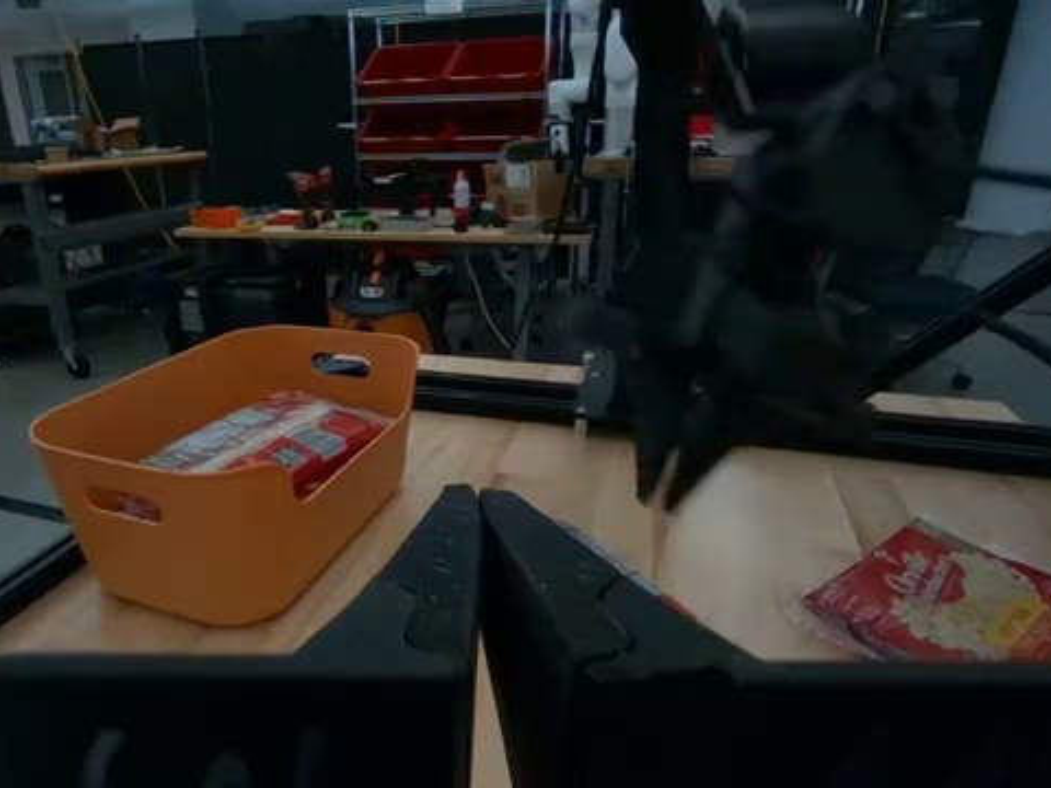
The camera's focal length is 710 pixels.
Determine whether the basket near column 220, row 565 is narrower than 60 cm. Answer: Yes.
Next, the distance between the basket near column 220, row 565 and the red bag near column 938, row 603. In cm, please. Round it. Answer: ~46 cm
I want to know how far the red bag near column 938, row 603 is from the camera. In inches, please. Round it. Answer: Roughly 18 in from the viewpoint.
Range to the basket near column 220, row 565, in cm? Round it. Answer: It's roughly 43 cm from the lens.
